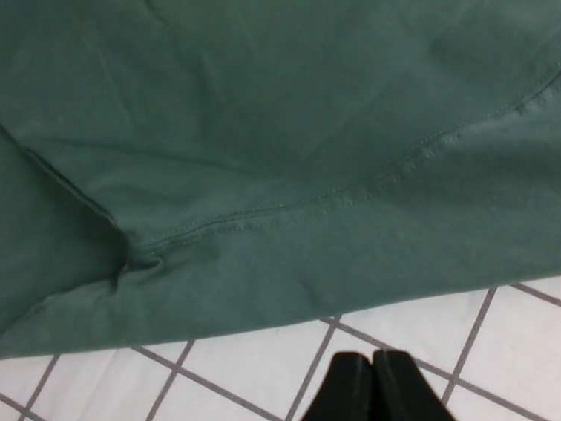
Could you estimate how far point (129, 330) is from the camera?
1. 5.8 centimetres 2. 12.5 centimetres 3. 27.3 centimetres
3.
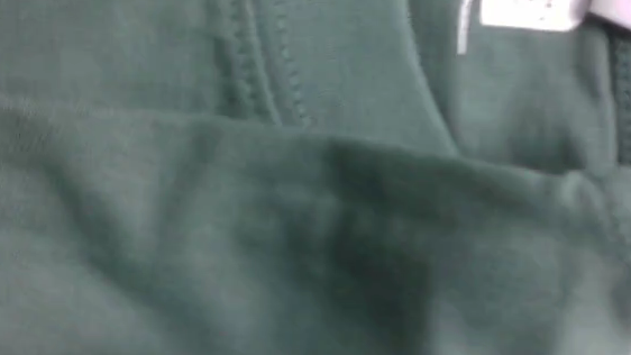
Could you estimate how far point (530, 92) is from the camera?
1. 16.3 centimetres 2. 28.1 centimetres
1.
